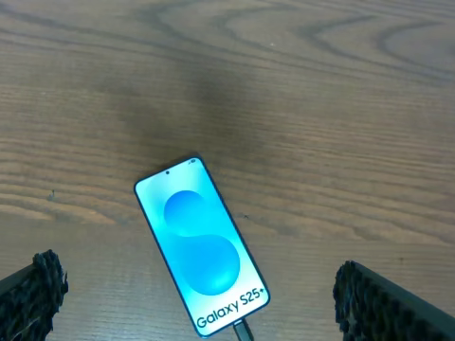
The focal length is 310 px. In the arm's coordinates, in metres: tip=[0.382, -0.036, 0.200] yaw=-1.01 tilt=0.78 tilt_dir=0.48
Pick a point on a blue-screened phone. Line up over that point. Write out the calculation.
Blue-screened phone: pixel (199, 243)
Going straight down, the gripper lands at: (181, 274)
Error right in the picture ≈ 0.017 m
Error up in the picture ≈ 0.028 m
Picture right, in the arm's axes = (cos(yaw), sin(yaw)) = (cos(-1.01), sin(-1.01)) = (0.532, -0.847)
Picture up, in the arm's axes = (-sin(yaw), cos(yaw)) = (0.847, 0.532)
Move = error right · picture right + error up · picture up = 0.017 · (0.532, -0.847) + 0.028 · (0.847, 0.532) = (0.033, 0.000) m
Target = tip + move = (0.382, -0.036) + (0.033, 0.000) = (0.415, -0.036) m
Length of the move = √(0.033² + 0.000²) = 0.033 m
Lined up before moving (within 0.02 m)? 0.033 ≥ 0.02, so no
